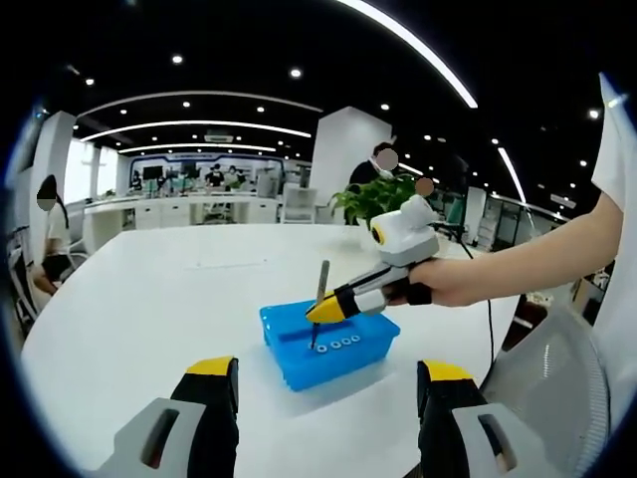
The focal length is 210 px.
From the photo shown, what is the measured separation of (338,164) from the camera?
118.00 inches

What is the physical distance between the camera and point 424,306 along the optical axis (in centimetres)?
46.3

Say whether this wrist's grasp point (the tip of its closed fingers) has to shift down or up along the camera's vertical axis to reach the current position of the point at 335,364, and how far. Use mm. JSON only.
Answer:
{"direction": "down", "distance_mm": 65}

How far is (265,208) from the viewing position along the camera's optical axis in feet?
8.622

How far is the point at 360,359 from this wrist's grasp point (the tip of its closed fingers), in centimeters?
15.9

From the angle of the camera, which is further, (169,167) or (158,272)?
(169,167)

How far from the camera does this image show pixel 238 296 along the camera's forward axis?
397 millimetres

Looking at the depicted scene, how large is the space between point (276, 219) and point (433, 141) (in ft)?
11.490

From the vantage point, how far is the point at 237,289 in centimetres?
42.1

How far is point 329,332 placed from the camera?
13.02 inches

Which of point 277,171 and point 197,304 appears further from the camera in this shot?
point 277,171

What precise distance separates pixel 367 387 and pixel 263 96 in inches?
163.26

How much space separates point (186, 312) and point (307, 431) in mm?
287

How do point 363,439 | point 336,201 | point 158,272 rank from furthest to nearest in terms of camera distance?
point 336,201 → point 158,272 → point 363,439

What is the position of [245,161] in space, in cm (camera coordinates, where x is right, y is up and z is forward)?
(-207.2, 239.3, 442.3)

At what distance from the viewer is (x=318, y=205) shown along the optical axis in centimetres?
339.0

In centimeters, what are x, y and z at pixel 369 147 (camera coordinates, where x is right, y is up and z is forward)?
(64.5, 183.4, 304.9)

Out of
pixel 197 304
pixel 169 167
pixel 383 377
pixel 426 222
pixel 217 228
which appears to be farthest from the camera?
pixel 169 167

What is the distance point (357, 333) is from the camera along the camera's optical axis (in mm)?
338

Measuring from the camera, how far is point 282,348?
0.911 ft

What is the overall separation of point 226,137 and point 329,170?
307.0cm

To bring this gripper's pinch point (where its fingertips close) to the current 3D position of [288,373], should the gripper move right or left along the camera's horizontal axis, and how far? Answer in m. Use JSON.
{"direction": "left", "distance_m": 0.048}

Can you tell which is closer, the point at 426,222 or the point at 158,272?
the point at 426,222

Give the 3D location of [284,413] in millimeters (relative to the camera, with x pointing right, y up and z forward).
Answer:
(-50, -166, 179)

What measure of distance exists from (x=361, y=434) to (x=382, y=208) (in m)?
0.696

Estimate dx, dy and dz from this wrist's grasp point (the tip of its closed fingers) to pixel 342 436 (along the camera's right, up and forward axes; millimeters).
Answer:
(9, -124, 44)

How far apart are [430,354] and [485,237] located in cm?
549.0
